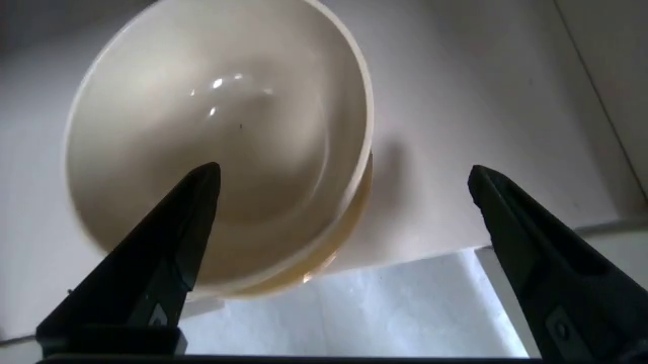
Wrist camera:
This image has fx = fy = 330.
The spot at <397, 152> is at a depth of 8.2 inches.
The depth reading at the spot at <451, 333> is 21.4 inches.
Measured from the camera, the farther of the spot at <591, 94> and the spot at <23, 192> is the spot at <23, 192>.
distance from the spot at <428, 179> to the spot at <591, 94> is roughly 4.2 inches
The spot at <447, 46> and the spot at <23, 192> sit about 12.0 inches from each other.
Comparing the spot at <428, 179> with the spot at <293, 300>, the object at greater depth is the spot at <293, 300>.
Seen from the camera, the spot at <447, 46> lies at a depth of 8.4 inches.
